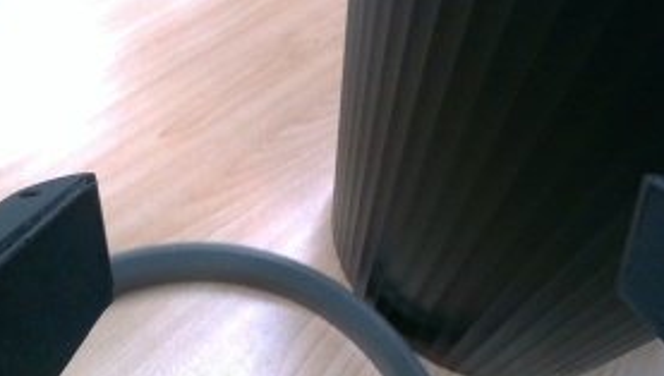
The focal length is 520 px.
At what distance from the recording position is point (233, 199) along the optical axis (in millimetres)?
324

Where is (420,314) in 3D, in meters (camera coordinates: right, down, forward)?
(0.042, 0.060, 0.243)

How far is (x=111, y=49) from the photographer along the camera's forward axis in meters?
0.40

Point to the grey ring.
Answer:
[308, 288]

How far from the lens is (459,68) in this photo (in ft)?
0.49

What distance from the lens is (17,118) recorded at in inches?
13.69

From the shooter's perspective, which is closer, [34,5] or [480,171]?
[480,171]

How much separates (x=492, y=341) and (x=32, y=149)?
11.73 inches

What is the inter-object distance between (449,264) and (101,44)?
12.90 inches

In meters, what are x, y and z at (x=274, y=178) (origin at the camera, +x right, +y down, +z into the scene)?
(-0.037, -0.006, 0.338)

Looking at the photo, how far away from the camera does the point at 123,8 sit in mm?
431

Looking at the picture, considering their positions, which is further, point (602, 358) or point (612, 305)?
point (602, 358)

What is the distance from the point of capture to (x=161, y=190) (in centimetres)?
32.3

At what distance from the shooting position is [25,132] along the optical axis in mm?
341

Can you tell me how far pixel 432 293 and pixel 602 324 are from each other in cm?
6.7

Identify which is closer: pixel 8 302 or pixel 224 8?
pixel 8 302

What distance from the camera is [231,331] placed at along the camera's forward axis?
272mm

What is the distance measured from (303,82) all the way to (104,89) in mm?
142
